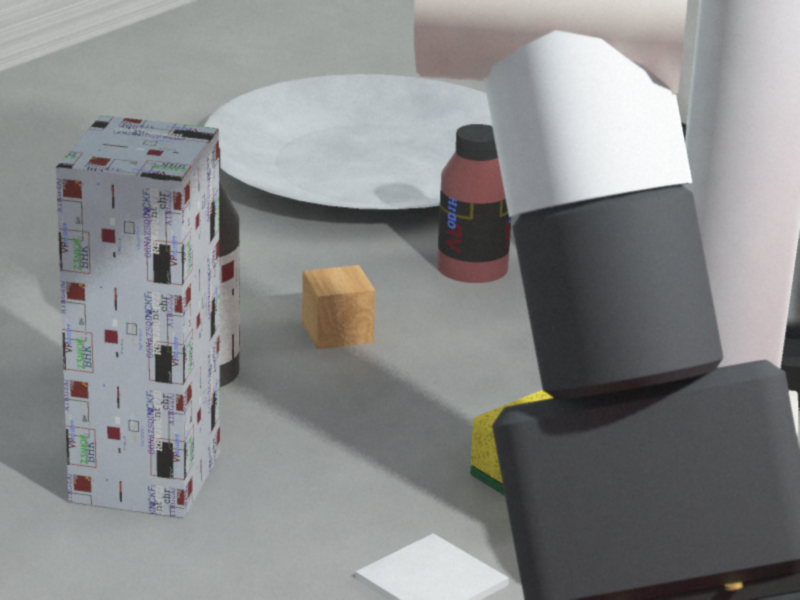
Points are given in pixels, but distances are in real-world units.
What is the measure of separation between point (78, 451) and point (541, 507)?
0.60 meters

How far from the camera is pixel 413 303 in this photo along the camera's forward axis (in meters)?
1.48

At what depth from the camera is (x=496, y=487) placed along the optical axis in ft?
4.18

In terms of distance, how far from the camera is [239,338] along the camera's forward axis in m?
1.38

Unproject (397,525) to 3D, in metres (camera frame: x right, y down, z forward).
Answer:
(-0.001, 0.121, 1.244)

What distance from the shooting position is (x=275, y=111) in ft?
5.64

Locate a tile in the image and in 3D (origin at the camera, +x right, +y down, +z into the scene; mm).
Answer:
(431,573), at (16, 141, 1195)

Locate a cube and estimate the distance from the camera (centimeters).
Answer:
[338,306], 141.0 centimeters

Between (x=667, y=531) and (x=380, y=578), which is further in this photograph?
(x=380, y=578)

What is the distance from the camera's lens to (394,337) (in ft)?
4.71

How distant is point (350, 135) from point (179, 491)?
532 mm

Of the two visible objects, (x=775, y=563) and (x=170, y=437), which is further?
(x=170, y=437)

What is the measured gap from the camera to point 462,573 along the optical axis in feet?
3.92

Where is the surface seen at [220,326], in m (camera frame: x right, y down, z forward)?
(-0.105, 0.015, 1.355)

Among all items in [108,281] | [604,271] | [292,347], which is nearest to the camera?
[604,271]

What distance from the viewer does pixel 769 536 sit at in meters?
0.67

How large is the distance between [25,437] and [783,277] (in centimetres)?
47.8

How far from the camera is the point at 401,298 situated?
148.5 centimetres

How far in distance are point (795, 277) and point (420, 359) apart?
231mm
